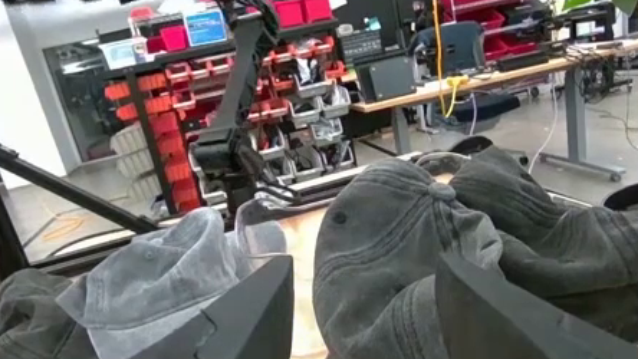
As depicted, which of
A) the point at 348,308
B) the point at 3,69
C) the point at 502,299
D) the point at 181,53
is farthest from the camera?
the point at 3,69

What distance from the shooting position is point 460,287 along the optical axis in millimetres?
89

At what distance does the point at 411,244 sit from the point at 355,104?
7.556ft

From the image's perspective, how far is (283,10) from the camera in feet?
7.811

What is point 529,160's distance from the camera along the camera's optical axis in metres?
3.381

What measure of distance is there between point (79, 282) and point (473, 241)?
15.15 inches

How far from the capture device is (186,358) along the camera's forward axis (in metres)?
0.060

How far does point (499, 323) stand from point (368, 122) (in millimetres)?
2795

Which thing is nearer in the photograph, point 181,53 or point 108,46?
point 181,53

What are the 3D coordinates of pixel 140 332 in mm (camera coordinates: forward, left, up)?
(415, 161, -138)

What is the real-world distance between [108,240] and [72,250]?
0.060 m

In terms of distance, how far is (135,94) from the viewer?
9.075 feet

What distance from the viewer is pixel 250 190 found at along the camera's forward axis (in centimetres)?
77.8

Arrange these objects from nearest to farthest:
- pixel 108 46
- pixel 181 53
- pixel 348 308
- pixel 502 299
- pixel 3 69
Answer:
pixel 502 299
pixel 348 308
pixel 181 53
pixel 108 46
pixel 3 69

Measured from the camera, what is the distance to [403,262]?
287 millimetres

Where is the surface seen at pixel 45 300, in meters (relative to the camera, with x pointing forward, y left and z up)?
(0.479, 0.286, -0.127)

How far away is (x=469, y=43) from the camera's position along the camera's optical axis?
134.81 inches

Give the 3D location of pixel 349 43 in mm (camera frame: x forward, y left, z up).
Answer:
(5437, -359, 1564)

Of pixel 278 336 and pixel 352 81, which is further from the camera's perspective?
pixel 352 81

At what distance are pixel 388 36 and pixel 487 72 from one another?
297.2 centimetres

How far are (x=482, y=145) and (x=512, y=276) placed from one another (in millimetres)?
635

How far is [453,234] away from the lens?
27.8 centimetres
